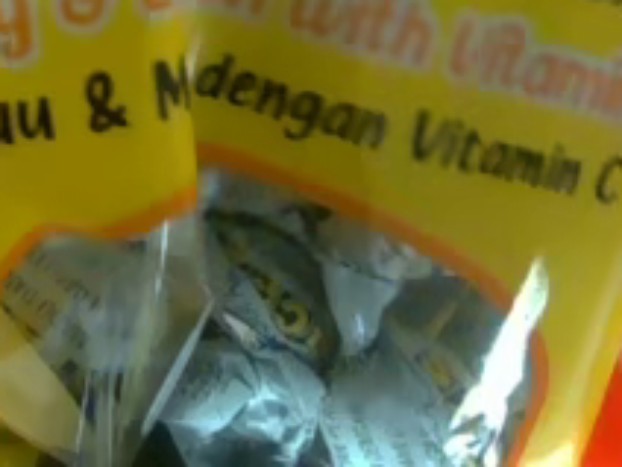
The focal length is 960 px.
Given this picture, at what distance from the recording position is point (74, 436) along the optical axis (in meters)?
0.086

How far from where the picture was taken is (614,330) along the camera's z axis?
11.7cm

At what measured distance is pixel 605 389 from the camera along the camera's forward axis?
0.121m

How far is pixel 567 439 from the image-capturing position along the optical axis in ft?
0.385
